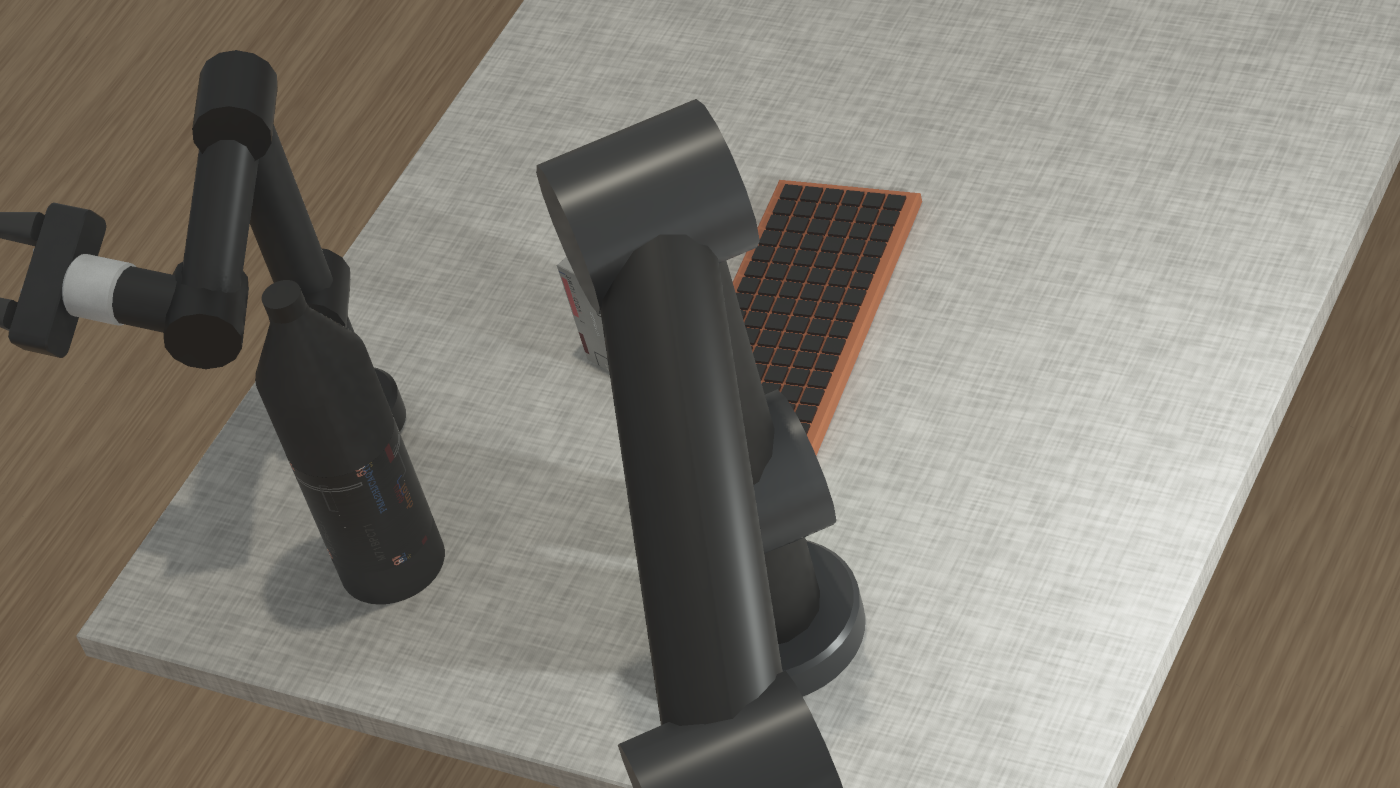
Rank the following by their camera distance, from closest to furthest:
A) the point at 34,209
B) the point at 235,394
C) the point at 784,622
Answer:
the point at 784,622, the point at 235,394, the point at 34,209

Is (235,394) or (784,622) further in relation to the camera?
(235,394)

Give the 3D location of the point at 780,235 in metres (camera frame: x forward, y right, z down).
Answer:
(2.779, 0.069, -0.136)

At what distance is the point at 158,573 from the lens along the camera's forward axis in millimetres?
2675

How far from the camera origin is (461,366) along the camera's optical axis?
2.771 m

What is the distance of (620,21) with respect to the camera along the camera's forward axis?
304.5 cm

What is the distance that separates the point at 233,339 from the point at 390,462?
154 mm

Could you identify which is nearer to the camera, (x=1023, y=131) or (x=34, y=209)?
(x=1023, y=131)

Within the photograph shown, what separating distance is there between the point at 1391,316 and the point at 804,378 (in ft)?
4.222

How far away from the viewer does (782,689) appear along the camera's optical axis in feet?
6.787

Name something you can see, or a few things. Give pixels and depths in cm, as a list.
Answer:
- bottle [346, 451]: 247.4 cm

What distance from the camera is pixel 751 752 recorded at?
6.707ft

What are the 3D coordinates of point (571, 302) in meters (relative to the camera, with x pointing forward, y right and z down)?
(2.692, -0.107, -0.076)

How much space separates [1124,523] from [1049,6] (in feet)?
2.049

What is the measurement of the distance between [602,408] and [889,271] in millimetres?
268

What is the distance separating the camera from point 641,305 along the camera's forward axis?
6.992ft

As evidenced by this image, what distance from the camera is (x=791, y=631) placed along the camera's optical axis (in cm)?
244.1

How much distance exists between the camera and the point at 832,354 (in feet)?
8.765
